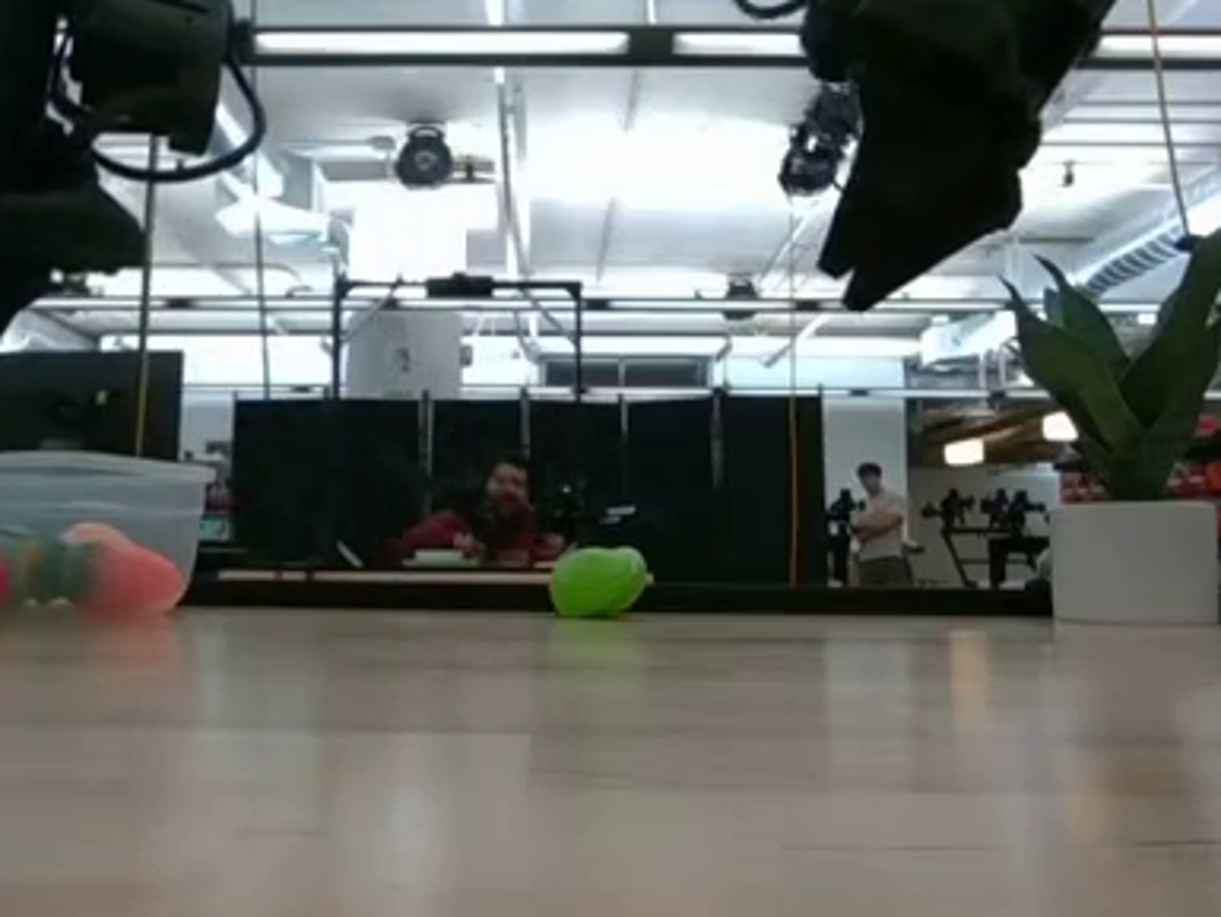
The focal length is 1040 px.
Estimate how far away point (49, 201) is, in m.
0.412
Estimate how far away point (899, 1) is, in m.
0.365
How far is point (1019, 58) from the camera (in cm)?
35.5
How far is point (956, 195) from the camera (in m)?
0.473
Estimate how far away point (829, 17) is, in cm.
44.6
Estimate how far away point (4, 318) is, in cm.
47.4
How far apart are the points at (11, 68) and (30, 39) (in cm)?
1.7
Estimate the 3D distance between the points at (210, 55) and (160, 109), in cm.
3.6
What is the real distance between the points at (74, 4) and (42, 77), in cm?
4.3
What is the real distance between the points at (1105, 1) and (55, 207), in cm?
42.4
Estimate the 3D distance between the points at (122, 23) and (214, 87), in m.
0.047
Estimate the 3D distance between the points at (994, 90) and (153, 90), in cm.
36.4
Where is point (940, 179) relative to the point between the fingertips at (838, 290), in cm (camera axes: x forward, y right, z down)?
-6.0, 2.1, -3.3
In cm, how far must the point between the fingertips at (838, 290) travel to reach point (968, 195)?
8.2
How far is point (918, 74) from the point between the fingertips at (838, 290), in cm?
9.8
